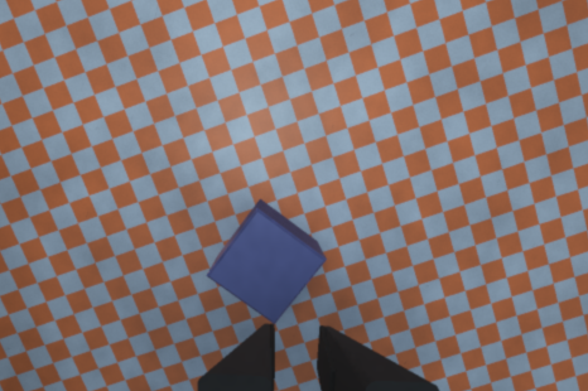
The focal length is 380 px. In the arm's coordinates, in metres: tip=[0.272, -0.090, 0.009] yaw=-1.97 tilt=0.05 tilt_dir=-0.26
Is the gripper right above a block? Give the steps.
Block: at (266, 261)
Spot straight below the gripper: (286, 267)
Error right in the image: about -0.011 m
Error up in the image: about 0.003 m
Image right, in the arm's axes = (cos(yaw), sin(yaw)) = (cos(-1.97), sin(-1.97)) = (-0.389, -0.921)
Image up, in the arm's axes = (-sin(yaw), cos(yaw)) = (0.921, -0.389)
Move = error right * image right + error up * image up = -0.011 * (-0.389, -0.921) + 0.003 * (0.921, -0.389) = (0.007, 0.009) m
Target = tip + move = (0.272, -0.090) + (0.007, 0.009) = (0.279, -0.081) m
Distance to move = sqrt(0.007^2 + 0.009^2) = 0.011 m
Lined up (within 0.02 m)? 0.011 < 0.02, so yes
